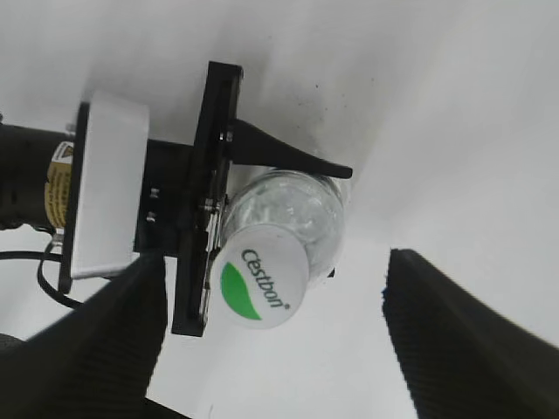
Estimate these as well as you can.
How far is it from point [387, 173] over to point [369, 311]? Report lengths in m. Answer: About 0.103 meters
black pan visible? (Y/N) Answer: N
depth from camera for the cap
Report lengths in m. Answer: About 0.136 meters
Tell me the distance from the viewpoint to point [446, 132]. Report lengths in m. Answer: About 0.286 meters
